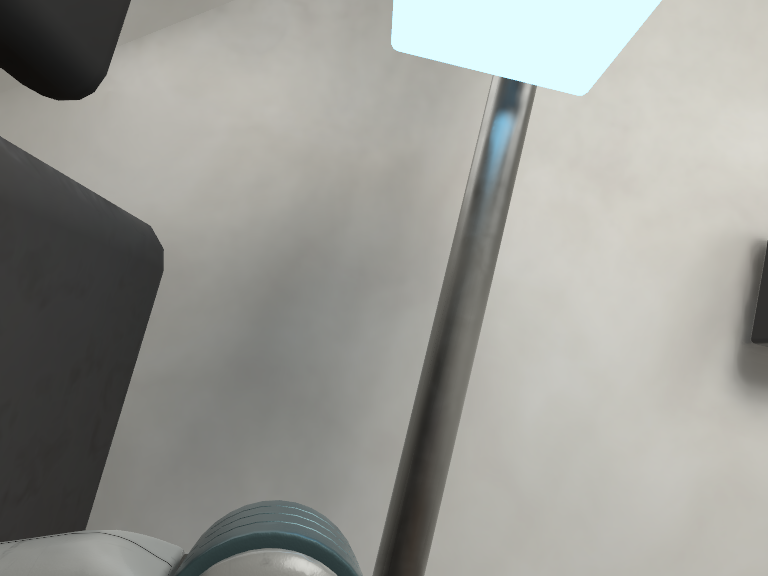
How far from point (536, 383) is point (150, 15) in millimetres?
1206

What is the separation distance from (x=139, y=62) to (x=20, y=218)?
1.025 metres

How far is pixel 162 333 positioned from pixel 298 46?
0.716 meters

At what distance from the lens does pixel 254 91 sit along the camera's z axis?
4.342 ft

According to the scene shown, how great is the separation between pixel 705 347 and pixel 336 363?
31.76 inches

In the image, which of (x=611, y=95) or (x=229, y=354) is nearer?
(x=229, y=354)

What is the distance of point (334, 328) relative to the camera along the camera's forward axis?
1262 mm

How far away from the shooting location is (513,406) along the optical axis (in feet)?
4.100

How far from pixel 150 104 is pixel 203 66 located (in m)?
0.148

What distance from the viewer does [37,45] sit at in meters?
0.595

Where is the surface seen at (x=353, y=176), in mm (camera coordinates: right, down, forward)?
(-68, -250, 1304)

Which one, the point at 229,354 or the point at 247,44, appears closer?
the point at 229,354

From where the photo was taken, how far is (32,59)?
608 millimetres

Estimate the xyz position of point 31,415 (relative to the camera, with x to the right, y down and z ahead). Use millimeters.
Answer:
(-325, 118, 537)

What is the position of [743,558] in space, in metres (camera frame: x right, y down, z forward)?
(0.754, 0.568, 1.221)

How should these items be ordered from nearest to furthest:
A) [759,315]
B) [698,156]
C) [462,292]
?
[462,292] → [759,315] → [698,156]

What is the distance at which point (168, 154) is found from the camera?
1302 mm

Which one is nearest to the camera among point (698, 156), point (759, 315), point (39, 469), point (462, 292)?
point (39, 469)

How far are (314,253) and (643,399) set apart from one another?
0.781 meters

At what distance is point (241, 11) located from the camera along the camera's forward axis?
134.6cm

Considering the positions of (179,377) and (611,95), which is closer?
(179,377)

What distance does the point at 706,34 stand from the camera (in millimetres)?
1361

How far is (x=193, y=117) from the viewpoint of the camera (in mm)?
1313
